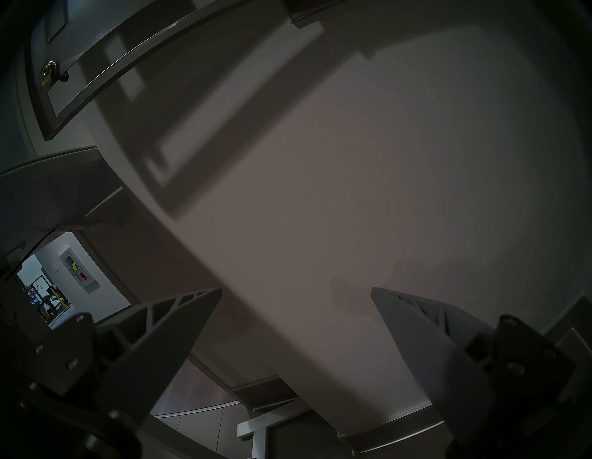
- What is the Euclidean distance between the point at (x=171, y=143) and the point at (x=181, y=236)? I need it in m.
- 0.122 m
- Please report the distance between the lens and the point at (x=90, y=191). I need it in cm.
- 36.0 cm
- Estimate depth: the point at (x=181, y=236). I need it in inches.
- 11.8 in
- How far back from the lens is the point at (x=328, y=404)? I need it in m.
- 0.476 m
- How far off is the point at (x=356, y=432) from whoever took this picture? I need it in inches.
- 21.6 in
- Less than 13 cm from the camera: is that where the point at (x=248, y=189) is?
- no
